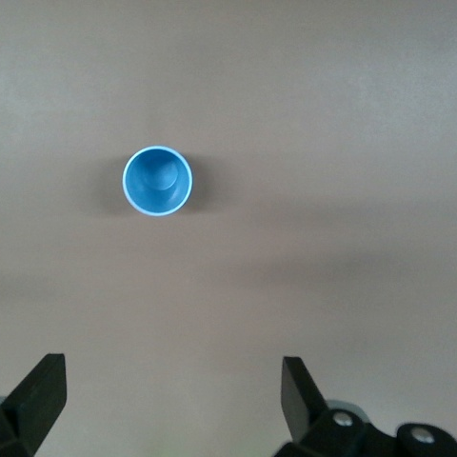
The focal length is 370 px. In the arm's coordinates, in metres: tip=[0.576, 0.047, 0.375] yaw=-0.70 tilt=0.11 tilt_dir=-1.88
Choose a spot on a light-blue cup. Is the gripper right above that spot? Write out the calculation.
Light-blue cup: at (157, 175)
Spot straight below the gripper: (180, 214)
Error right in the picture ≈ -0.031 m
Error up in the picture ≈ 0.057 m
Picture right, in the arm's axes = (cos(yaw), sin(yaw)) = (cos(-0.70), sin(-0.70)) = (0.765, -0.644)
Picture up, in the arm's axes = (-sin(yaw), cos(yaw)) = (0.644, 0.765)
Move = error right × picture right + error up × picture up = -0.031 × (0.765, -0.644) + 0.057 × (0.644, 0.765) = (0.013, 0.064) m
Target = tip + move = (0.576, 0.047) + (0.013, 0.064) = (0.589, 0.111) m
Distance to move = √(0.013² + 0.064²) = 0.065 m
Lined up (within 0.02 m)? 0.065 ≥ 0.02, so no
